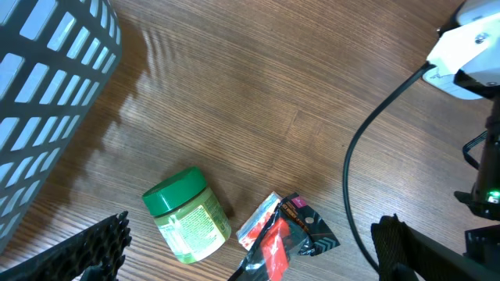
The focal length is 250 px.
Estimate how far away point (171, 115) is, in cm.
30.0
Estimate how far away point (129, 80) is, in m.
0.290
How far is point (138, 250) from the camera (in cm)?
30.4
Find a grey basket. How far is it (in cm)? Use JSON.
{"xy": [61, 44], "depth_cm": 15.5}
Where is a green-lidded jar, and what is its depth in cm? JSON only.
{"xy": [181, 202], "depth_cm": 24.4}
